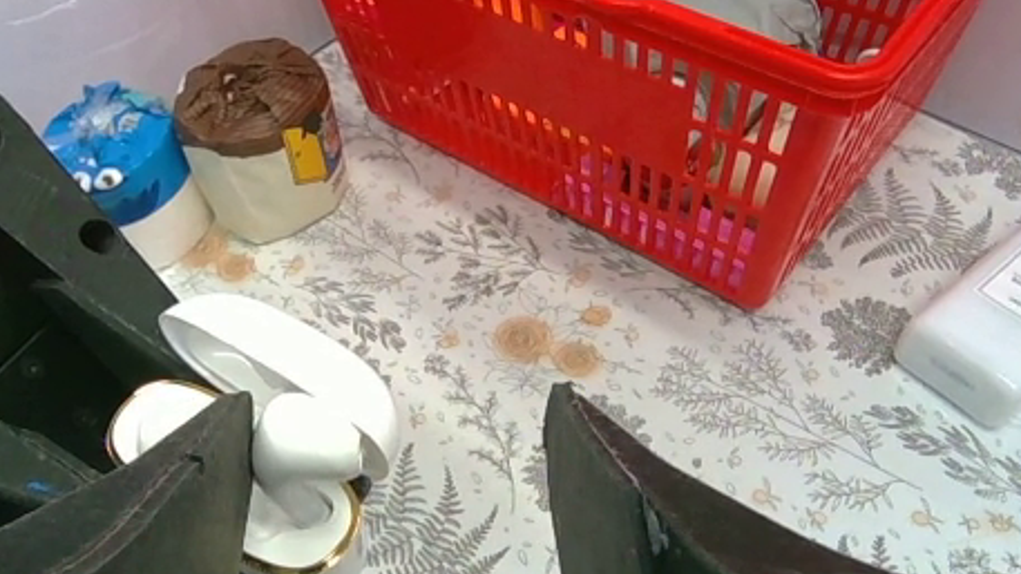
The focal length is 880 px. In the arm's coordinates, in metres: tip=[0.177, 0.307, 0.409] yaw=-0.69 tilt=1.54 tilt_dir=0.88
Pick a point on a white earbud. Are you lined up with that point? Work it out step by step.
White earbud: at (304, 441)
Where the gripper would land if lowered straight down: (400, 417)
Offset right in the image ≈ -0.015 m
Offset up in the image ≈ -0.006 m
Image right, in the arm's axes = (cos(yaw), sin(yaw)) = (cos(-0.69), sin(-0.69)) = (0.771, -0.637)
Image up, in the arm's axes = (-sin(yaw), cos(yaw)) = (0.637, 0.771)
Move = offset right * image right + offset up * image up = -0.015 * (0.771, -0.637) + (-0.006) * (0.637, 0.771) = (-0.015, 0.005) m
Target = tip + move = (0.177, 0.307) + (-0.015, 0.005) = (0.162, 0.312) m
Length of the move = sqrt((-0.015)^2 + 0.005^2) = 0.016 m
Lined up (within 0.02 m)? 0.016 < 0.02, so yes
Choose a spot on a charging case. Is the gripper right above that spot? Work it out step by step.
Charging case: at (240, 345)
Where the gripper would land if lowered straight down: (400, 417)
Offset right in the image ≈ -0.028 m
Offset up in the image ≈ 0.015 m
Image right, in the arm's axes = (cos(yaw), sin(yaw)) = (cos(-0.69), sin(-0.69)) = (0.771, -0.637)
Image up, in the arm's axes = (-sin(yaw), cos(yaw)) = (0.637, 0.771)
Move = offset right * image right + offset up * image up = -0.028 * (0.771, -0.637) + 0.015 * (0.637, 0.771) = (-0.012, 0.029) m
Target = tip + move = (0.177, 0.307) + (-0.012, 0.029) = (0.165, 0.336) m
Length of the move = sqrt((-0.012)^2 + 0.029^2) = 0.031 m
Lined up (within 0.02 m)? 0.031 >= 0.02, so no
